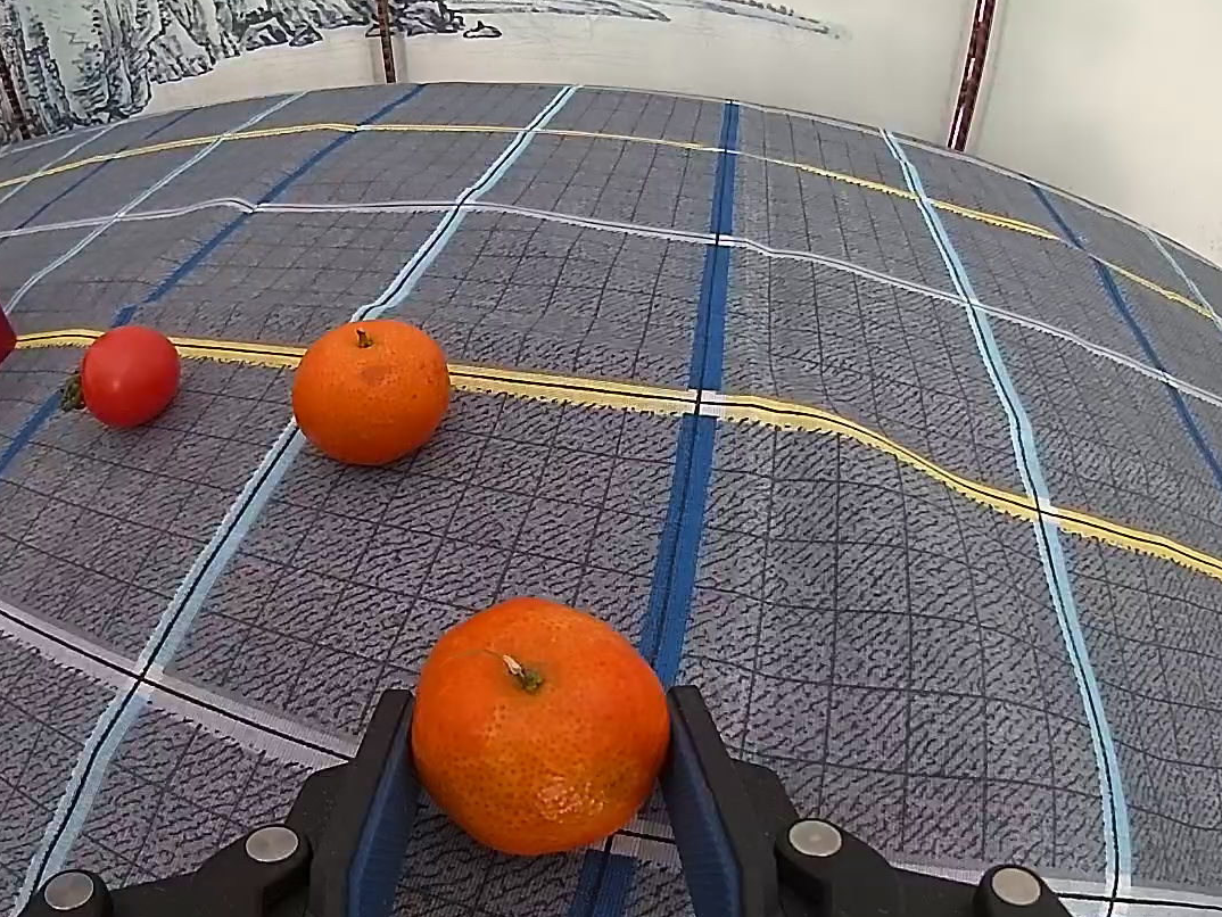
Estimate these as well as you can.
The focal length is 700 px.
If the small tomato located at (128, 376) were pushed straight away from the tangerine located at (541, 726), which way would it move from the camera's view, right or left?
a: left
b: right
a: left
With a horizontal ruler's zero at the left edge of the photo, which has the larger reading, the small tomato located at (128, 376) or the tangerine located at (541, 726)?
a: the small tomato
b: the tangerine
b: the tangerine
